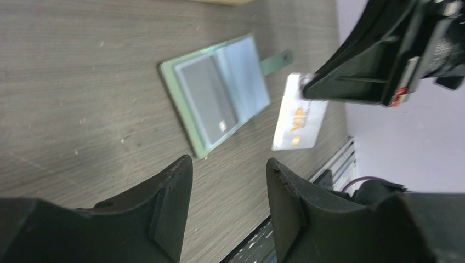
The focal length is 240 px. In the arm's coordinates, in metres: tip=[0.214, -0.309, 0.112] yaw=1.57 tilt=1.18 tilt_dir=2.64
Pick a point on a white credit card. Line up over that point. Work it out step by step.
White credit card: at (301, 117)
Going straight down, the gripper lands at: (147, 157)
Error right in the image ≈ 0.122 m
Error up in the image ≈ 0.041 m
Image right, in the arm's axes = (cos(yaw), sin(yaw)) = (cos(1.57), sin(1.57)) = (0.001, 1.000)
Image up, in the arm's axes = (-sin(yaw), cos(yaw)) = (-1.000, 0.001)
Move = error right * image right + error up * image up = 0.122 * (0.001, 1.000) + 0.041 * (-1.000, 0.001) = (-0.041, 0.122) m
New position = tip + move = (0.214, -0.309) + (-0.041, 0.122) = (0.173, -0.187) m
Distance to move = sqrt((-0.041)^2 + 0.122^2) = 0.129 m
Lined up before moving (within 0.02 m)? 0.129 >= 0.02, so no
